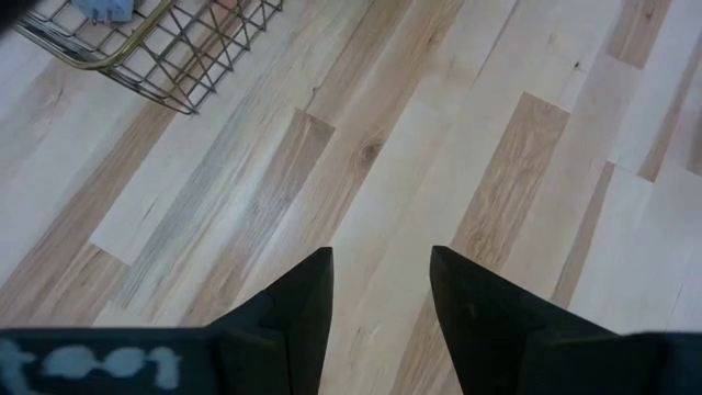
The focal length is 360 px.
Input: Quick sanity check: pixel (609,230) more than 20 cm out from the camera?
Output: Yes.
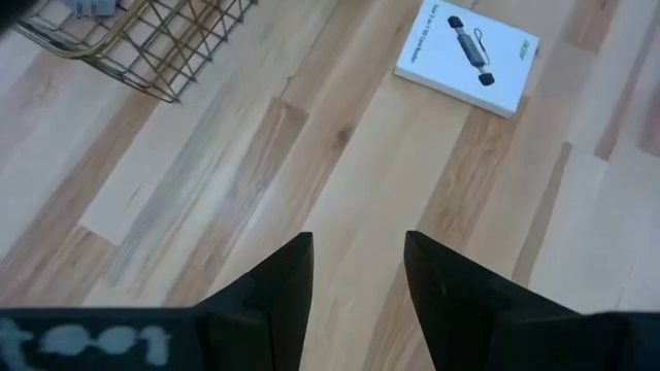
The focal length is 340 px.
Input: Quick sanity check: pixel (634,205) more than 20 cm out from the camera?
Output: Yes.
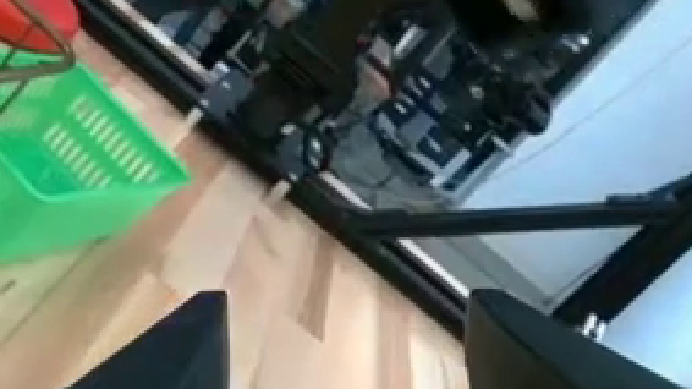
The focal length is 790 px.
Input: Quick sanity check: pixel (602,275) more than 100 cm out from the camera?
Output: No.
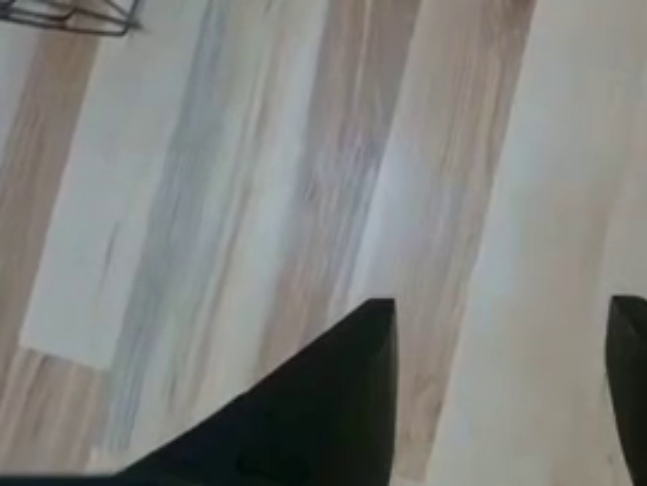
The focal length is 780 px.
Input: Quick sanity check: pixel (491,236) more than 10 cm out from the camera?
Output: Yes.
